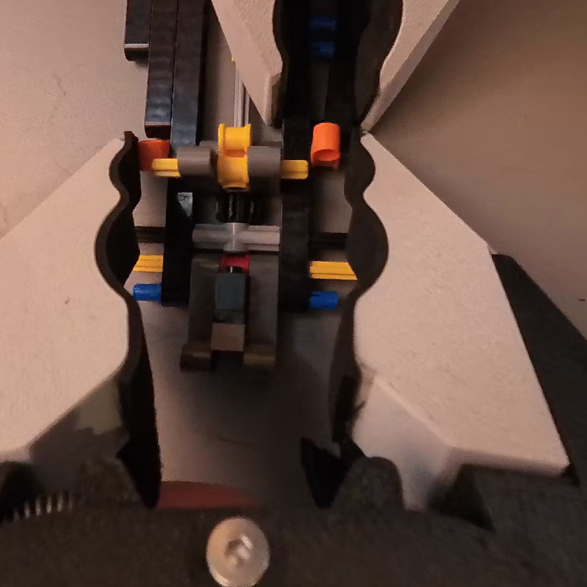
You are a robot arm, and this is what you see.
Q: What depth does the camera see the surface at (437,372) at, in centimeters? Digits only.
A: 7.7
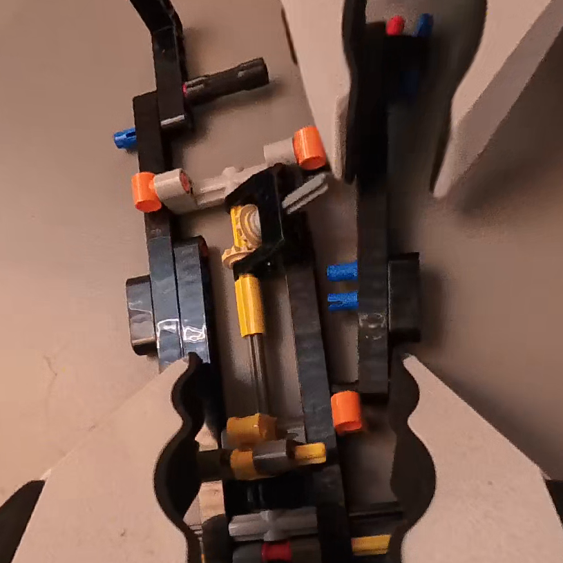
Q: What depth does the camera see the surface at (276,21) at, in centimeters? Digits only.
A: 19.6
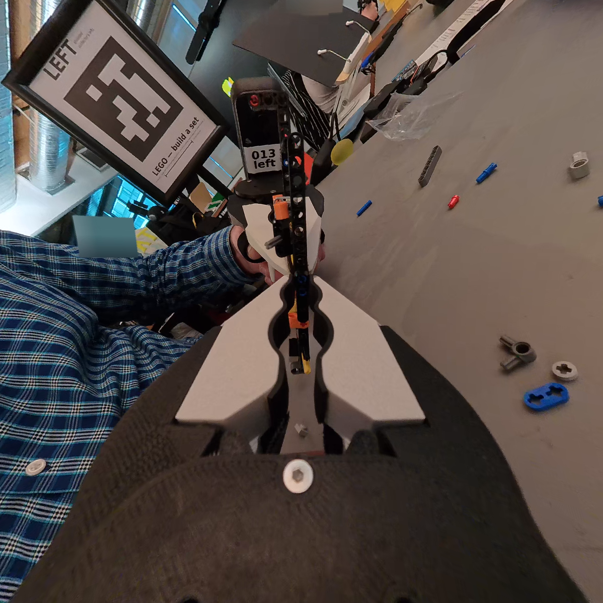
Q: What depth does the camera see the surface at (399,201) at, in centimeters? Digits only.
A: 28.5
